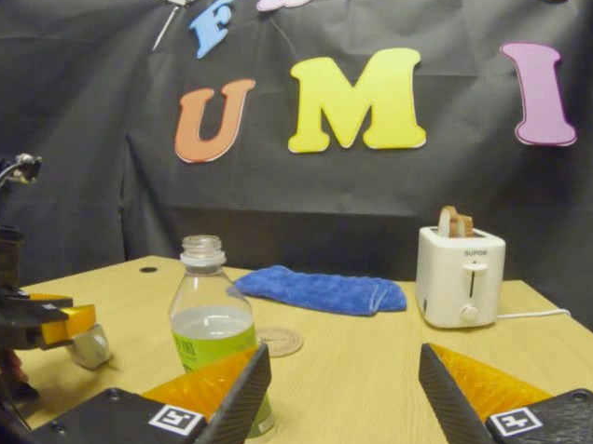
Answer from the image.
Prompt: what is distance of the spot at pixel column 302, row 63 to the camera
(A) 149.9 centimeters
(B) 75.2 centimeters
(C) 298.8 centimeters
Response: B

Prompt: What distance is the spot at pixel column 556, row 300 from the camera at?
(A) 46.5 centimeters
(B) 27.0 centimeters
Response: A

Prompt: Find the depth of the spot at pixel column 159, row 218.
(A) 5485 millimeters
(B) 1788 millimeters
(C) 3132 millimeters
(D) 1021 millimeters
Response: D

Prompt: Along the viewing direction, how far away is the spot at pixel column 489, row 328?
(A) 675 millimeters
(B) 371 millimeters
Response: B

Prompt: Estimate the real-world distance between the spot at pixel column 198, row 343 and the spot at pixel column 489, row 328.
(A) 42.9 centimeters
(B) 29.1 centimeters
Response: A

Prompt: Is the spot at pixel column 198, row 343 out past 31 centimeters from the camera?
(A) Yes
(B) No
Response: B

